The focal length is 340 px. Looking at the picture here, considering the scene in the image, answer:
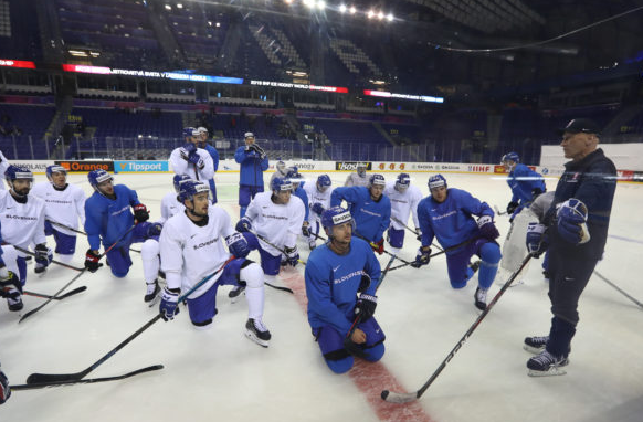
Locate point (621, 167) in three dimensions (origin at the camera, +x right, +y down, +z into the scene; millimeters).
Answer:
(3026, -436, 3414)

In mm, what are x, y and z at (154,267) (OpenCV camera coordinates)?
(-1861, 636, 3704)

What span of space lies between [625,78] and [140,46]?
31103 mm

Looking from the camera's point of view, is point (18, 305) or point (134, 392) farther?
point (18, 305)

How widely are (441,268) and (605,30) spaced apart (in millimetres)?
6804

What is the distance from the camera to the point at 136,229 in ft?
15.1

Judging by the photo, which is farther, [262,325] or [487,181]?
[487,181]

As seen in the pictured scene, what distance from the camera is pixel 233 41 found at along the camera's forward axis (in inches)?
1182

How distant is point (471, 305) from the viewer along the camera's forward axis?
3.83m

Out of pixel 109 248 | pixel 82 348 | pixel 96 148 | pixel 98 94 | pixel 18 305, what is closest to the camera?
pixel 82 348

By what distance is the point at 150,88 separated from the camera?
86.0 feet

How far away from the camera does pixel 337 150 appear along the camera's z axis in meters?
21.2

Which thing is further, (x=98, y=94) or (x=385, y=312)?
(x=98, y=94)

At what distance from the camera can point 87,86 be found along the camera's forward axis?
2471 cm

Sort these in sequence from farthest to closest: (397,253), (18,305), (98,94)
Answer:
(98,94)
(397,253)
(18,305)

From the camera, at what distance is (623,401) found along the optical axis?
7.62ft

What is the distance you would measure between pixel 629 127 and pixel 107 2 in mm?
34575

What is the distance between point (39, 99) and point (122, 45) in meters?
7.36

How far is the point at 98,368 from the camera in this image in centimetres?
265

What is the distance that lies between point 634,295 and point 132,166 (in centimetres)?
1873

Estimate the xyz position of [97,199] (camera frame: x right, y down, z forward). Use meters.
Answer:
(-2.90, -0.15, 4.34)

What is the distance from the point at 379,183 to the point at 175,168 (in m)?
3.62

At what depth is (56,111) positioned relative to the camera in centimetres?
2357
